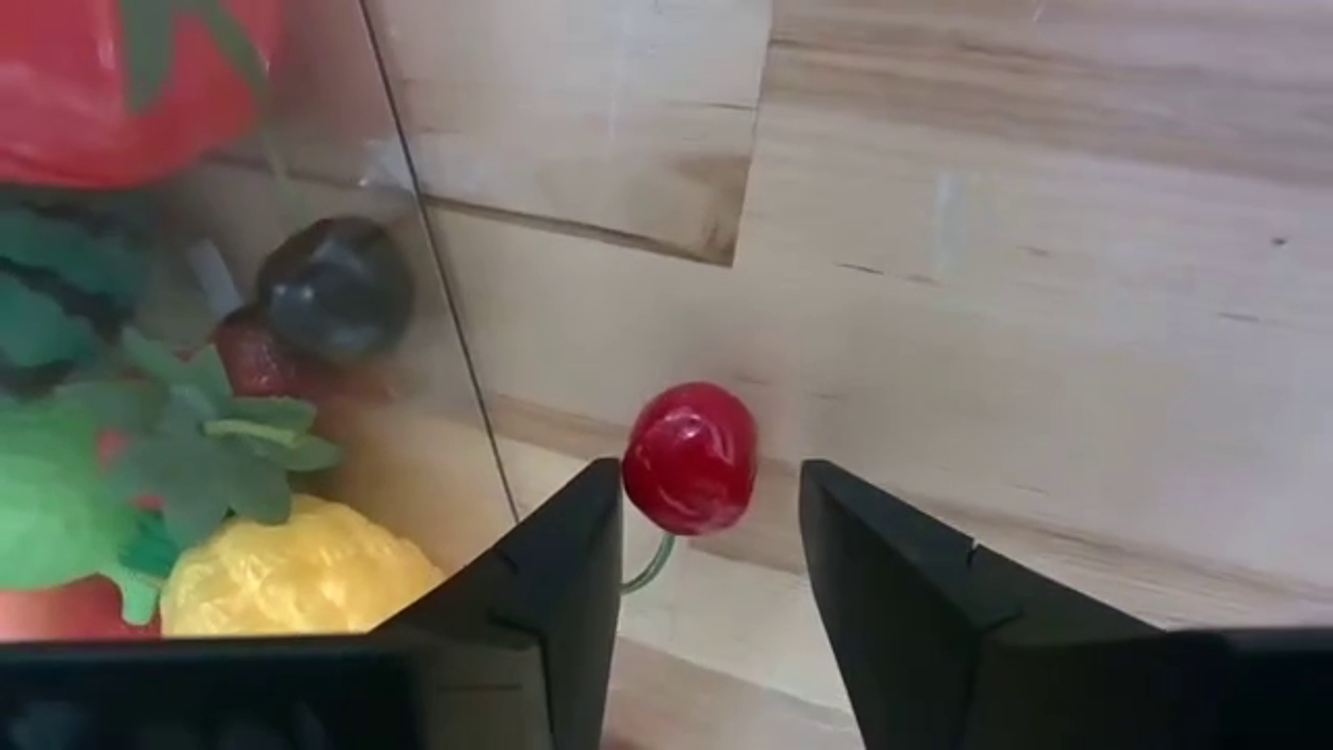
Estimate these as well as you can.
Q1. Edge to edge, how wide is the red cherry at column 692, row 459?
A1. 2.2 cm

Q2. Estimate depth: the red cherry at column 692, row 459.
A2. 10.4 cm

